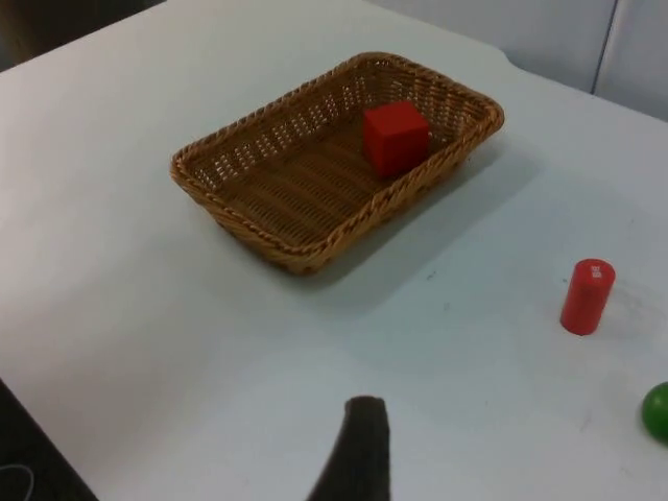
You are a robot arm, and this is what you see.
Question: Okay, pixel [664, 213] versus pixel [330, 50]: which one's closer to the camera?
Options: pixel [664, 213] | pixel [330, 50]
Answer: pixel [664, 213]

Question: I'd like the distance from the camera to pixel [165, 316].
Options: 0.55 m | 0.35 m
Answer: 0.55 m

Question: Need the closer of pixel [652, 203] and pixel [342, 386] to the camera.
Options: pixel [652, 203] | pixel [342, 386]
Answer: pixel [342, 386]

